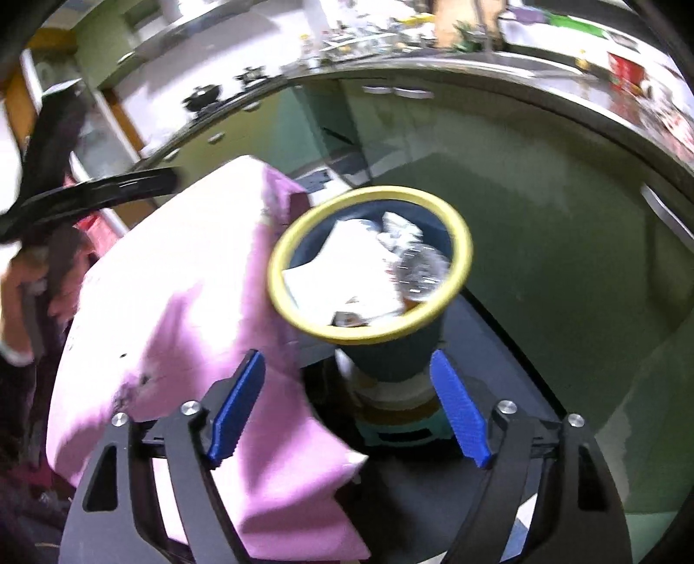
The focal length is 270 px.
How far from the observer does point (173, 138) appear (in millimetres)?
1454

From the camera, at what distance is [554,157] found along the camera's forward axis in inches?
11.32

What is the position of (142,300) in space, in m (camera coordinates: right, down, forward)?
(-0.296, 0.020, 0.309)

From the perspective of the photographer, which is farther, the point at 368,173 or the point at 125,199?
the point at 368,173

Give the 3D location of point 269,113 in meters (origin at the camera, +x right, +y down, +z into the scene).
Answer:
(-0.516, -1.193, 1.513)

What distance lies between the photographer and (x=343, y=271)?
33.0 centimetres

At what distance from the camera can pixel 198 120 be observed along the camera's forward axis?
4.806ft

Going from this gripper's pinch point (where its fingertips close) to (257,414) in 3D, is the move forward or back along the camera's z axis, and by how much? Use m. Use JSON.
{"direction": "forward", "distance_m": 0.057}

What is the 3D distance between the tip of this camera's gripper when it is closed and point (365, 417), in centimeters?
43.7

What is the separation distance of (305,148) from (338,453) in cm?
201.5

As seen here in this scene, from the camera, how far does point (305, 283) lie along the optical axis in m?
0.33

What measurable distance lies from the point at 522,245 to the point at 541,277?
0.269 feet

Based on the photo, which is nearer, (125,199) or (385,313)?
(125,199)

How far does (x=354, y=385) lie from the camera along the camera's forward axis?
0.47 metres

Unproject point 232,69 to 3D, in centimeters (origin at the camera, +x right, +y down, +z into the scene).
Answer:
(-92.8, -179.8, 151.4)

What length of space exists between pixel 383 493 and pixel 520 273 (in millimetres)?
730

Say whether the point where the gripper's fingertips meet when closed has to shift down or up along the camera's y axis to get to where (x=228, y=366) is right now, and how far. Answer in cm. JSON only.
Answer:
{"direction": "down", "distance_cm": 2.9}

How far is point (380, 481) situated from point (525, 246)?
29.79 inches

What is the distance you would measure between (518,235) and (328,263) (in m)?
0.43

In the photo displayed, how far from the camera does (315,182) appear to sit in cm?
185.8

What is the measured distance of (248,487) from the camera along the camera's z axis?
5.36 inches

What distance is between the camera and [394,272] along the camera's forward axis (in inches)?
11.30

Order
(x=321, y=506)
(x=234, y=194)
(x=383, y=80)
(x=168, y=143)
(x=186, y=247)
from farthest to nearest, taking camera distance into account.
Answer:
(x=168, y=143) > (x=383, y=80) > (x=234, y=194) > (x=186, y=247) > (x=321, y=506)

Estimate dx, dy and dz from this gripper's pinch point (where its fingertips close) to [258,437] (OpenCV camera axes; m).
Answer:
(-0.067, 0.079, 0.045)

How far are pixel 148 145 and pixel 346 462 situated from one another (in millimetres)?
2374

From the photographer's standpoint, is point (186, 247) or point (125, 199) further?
point (186, 247)

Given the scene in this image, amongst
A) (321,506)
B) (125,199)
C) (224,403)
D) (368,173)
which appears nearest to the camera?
(224,403)
